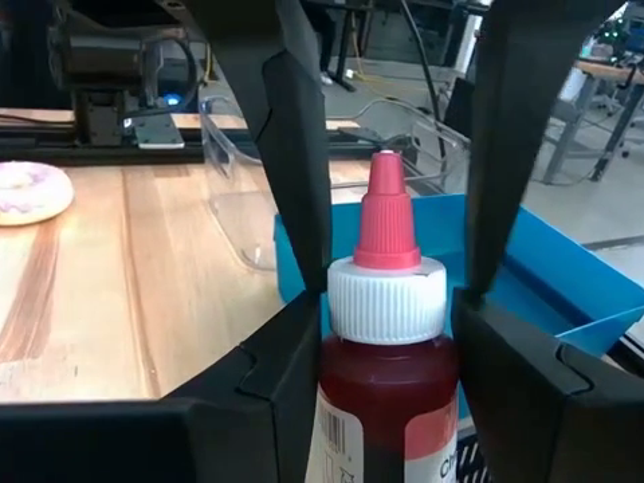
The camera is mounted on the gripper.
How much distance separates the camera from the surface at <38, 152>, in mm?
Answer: ~481 millimeters
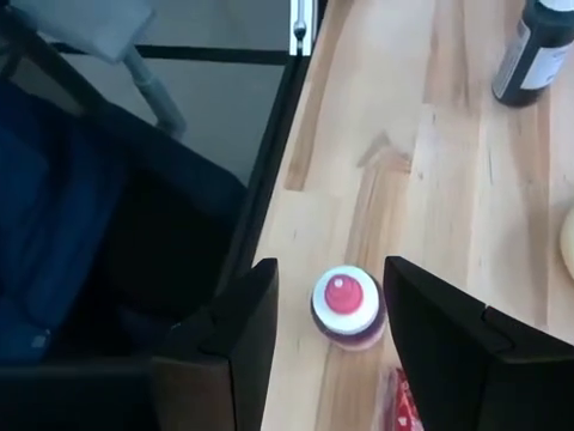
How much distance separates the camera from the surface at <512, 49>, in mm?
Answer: ~243 millimeters
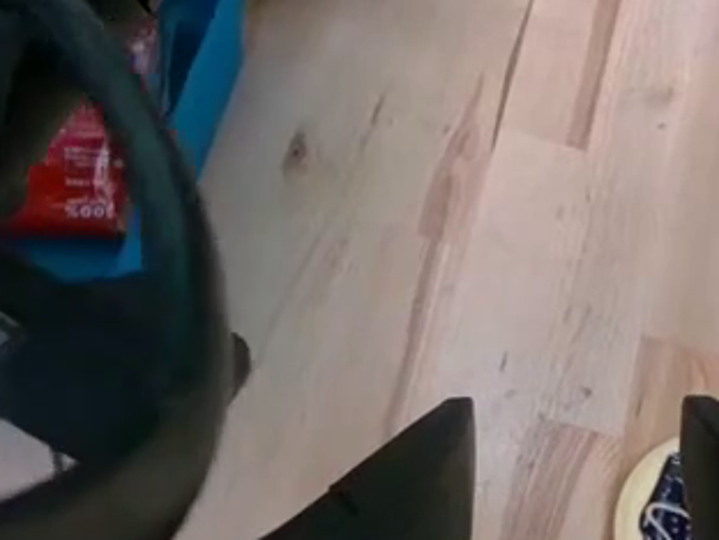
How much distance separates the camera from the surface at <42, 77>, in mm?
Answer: ~171 millimeters
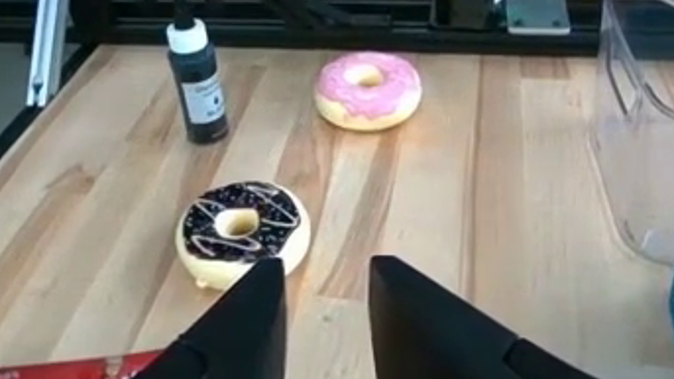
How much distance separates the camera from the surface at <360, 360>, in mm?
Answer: ~348 millimeters
